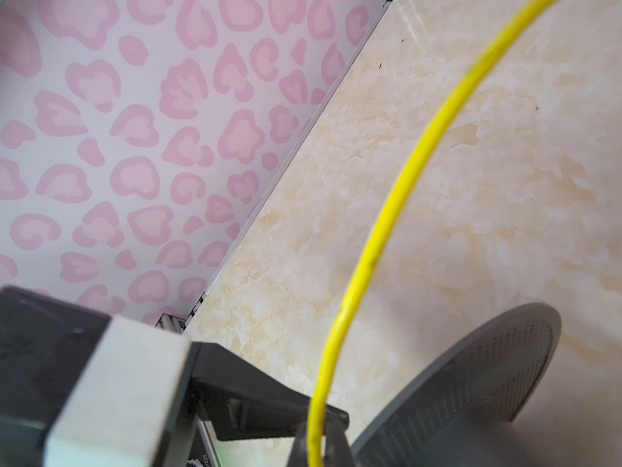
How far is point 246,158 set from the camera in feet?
2.08

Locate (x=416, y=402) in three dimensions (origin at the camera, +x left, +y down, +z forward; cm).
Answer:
(-4.1, 6.1, 12.5)

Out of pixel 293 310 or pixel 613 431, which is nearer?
pixel 613 431

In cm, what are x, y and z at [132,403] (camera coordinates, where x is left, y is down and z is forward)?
(4.0, 3.6, 7.3)

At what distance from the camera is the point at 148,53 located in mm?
497

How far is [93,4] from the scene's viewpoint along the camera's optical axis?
0.45m

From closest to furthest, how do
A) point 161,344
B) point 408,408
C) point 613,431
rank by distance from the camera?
point 161,344, point 408,408, point 613,431

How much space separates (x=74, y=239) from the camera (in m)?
0.54

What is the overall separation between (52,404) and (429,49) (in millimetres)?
525

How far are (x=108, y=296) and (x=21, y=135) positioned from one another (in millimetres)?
267

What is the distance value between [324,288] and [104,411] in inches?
14.22

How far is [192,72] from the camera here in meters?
0.53

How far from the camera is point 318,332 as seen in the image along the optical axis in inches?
15.85

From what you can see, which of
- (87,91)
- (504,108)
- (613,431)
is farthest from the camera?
(87,91)

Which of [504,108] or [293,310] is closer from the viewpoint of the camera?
[504,108]

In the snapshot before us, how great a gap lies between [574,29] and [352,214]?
11.35 inches

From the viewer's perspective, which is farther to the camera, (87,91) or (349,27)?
(349,27)

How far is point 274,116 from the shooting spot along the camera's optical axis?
630 mm

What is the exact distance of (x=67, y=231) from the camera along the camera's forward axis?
527mm

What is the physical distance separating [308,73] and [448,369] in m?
0.60

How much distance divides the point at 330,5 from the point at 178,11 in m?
0.26

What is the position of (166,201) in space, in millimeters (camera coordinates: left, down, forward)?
(249, -50, 587)

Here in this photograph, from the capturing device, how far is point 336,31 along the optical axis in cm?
62.8
